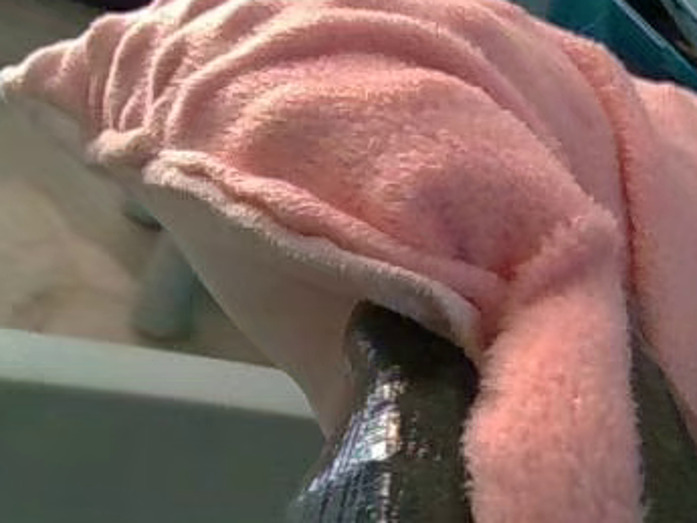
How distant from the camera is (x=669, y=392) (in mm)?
64

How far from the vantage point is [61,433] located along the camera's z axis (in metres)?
0.286

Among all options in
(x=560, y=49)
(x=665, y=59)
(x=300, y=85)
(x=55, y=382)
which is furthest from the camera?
(x=665, y=59)

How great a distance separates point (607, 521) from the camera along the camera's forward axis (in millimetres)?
55

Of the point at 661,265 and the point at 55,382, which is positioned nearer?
the point at 661,265

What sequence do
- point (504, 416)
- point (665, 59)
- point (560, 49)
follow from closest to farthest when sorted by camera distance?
point (504, 416), point (560, 49), point (665, 59)

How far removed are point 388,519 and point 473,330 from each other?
19 millimetres

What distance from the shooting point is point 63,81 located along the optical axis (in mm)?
175

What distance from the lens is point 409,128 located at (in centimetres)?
8.1

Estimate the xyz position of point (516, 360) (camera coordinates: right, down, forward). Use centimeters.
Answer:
(1.3, 0.8, 6.4)

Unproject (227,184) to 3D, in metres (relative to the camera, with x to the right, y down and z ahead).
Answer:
(-0.013, -0.008, 0.092)

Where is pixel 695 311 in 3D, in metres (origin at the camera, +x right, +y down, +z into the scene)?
(0.041, 0.006, 0.094)

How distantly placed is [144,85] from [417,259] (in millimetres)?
81

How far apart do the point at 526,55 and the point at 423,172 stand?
0.141 feet

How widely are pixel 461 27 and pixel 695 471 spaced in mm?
70

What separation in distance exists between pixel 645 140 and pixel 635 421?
57 millimetres

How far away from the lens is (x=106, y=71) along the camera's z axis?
0.539ft

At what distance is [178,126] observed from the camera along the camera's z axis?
107 millimetres

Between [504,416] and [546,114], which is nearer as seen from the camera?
[504,416]

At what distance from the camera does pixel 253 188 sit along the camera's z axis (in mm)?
88

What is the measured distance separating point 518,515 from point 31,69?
0.164 meters

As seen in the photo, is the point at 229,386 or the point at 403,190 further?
the point at 229,386

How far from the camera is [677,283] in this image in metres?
0.094
